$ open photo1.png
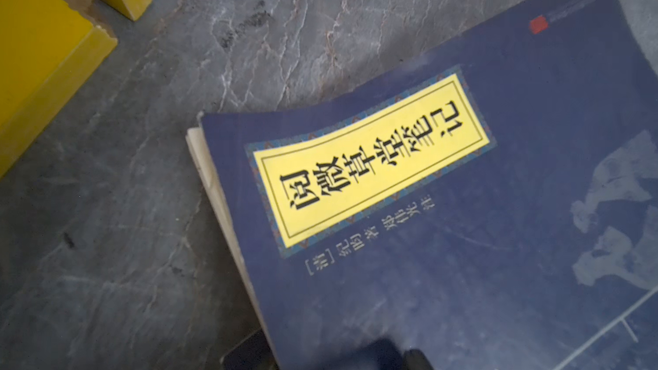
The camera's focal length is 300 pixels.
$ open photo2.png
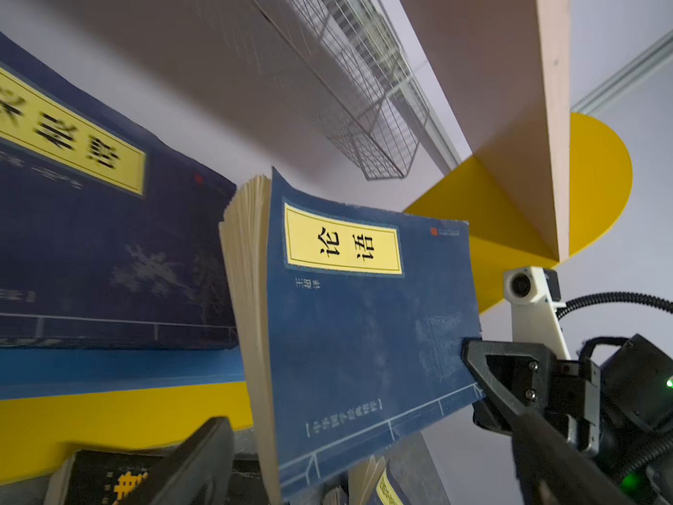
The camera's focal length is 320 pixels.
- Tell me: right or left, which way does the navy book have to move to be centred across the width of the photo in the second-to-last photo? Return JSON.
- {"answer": "left"}
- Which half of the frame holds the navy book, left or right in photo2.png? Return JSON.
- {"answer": "left"}
